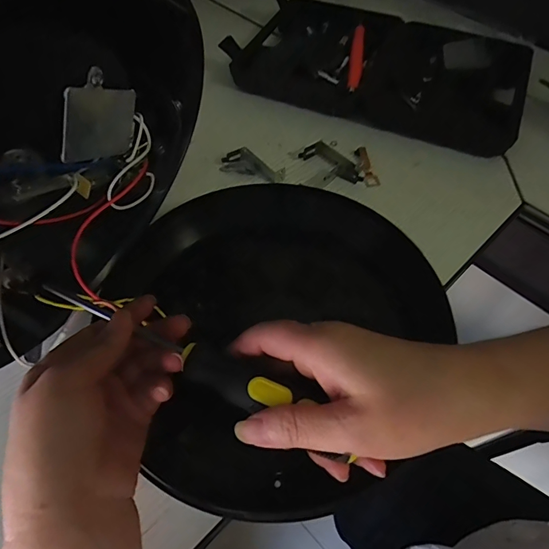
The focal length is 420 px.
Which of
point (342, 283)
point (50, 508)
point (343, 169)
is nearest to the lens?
point (50, 508)

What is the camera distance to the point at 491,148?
462mm

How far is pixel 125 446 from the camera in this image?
0.694ft

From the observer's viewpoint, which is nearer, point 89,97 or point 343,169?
point 89,97

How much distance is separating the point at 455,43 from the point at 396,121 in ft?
0.559

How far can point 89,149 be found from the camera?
25.6cm

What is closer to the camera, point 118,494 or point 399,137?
point 118,494

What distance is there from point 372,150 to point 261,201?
16.7 centimetres

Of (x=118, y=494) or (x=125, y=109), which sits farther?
(x=125, y=109)

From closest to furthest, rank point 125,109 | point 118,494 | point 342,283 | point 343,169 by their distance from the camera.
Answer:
point 118,494, point 125,109, point 342,283, point 343,169

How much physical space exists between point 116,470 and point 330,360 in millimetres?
116

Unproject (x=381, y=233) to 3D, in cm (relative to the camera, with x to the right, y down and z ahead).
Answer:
(8.9, -3.4, 34.5)

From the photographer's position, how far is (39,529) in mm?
168

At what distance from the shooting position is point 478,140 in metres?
0.469

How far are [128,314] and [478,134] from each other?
42.7cm

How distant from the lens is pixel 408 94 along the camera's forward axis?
0.500m

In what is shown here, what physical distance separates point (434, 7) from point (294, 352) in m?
0.666

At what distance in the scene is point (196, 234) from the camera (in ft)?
1.162

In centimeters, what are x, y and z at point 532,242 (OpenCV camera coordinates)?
(27.8, -3.5, 44.7)

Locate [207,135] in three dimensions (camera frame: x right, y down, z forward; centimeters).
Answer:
(-7.6, -15.8, 47.1)

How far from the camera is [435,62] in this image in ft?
1.777

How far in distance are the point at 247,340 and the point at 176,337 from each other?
0.045 meters

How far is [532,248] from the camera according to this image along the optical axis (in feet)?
1.490
